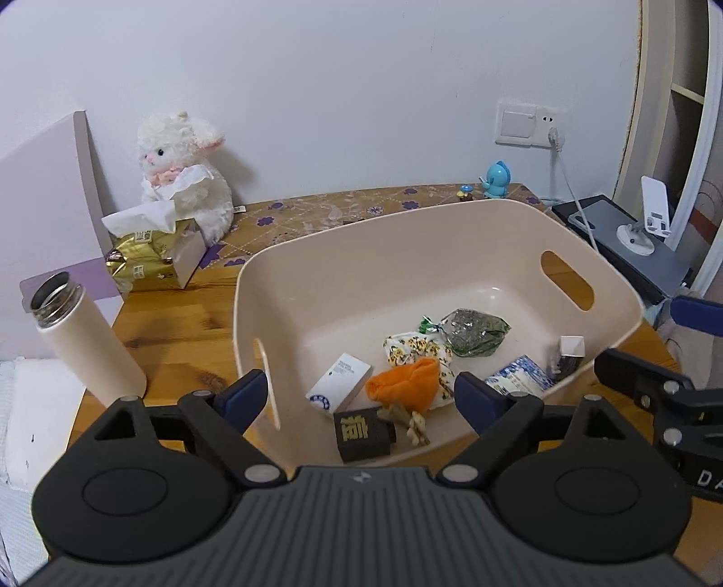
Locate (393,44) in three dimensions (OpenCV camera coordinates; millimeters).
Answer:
(51, -411, 441)

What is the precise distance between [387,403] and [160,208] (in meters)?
0.388

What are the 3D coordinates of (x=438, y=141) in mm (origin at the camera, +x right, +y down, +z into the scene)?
(140, -283, 568)

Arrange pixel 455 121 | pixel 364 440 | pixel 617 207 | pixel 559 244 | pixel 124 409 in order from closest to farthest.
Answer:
pixel 124 409 → pixel 364 440 → pixel 559 244 → pixel 455 121 → pixel 617 207

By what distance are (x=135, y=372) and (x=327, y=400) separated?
0.209 m

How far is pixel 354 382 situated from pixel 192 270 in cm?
31.0

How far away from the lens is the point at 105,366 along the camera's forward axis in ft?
0.808

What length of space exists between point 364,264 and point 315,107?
0.350 meters

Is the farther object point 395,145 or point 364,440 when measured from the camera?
point 395,145

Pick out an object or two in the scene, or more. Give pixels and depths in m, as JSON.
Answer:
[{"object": "beige bin", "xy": [344, 271], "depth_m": 0.315}]

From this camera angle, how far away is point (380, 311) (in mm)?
357

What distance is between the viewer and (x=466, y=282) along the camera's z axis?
37.4 cm

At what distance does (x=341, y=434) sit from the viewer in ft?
0.763

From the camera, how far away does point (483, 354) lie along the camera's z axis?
312 mm

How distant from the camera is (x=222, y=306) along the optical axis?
39.7 cm

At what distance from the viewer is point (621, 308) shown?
0.221 metres

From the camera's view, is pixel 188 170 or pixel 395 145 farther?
pixel 395 145

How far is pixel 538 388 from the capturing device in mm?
260
